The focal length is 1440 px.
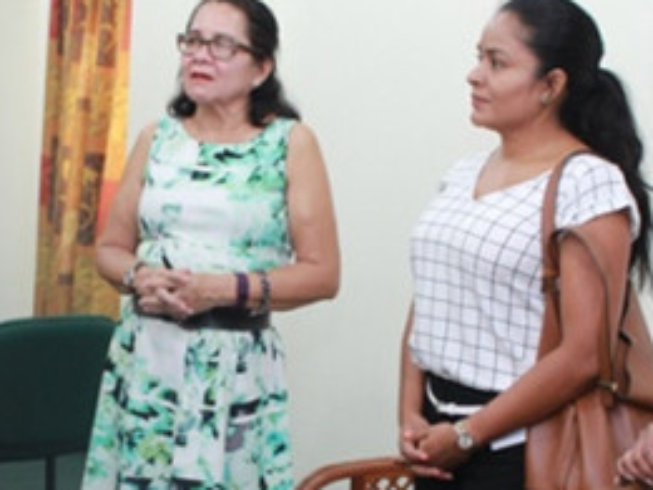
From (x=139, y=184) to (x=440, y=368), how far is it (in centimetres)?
77

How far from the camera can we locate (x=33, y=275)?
6.34 m

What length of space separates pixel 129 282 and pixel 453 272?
679 millimetres

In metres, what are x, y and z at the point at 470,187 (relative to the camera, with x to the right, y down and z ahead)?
(0.23, -0.09, 2.32)

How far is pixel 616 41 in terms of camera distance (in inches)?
136

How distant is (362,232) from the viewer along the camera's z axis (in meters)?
4.26

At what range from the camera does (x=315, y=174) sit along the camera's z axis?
104 inches

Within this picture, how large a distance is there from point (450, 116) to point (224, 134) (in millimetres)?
1386

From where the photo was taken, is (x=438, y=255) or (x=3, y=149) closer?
(x=438, y=255)

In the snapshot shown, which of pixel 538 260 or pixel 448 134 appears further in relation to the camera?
pixel 448 134

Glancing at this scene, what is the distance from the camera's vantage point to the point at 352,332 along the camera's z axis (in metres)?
4.31

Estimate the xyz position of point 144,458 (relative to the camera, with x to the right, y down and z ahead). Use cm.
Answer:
(-33, 39, 260)

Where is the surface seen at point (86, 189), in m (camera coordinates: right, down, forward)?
(-0.95, -0.22, 5.72)

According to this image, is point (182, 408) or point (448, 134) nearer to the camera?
point (182, 408)

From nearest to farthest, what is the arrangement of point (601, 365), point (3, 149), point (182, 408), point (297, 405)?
1. point (601, 365)
2. point (182, 408)
3. point (297, 405)
4. point (3, 149)

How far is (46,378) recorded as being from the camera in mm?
3874

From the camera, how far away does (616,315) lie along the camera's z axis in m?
2.14

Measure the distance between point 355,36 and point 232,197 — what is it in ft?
5.90

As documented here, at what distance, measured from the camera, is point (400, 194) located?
163 inches

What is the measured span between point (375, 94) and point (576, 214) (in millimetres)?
2146

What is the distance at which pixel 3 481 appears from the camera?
16.3 feet

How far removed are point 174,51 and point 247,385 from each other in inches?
90.6

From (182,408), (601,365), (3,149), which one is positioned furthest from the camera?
(3,149)
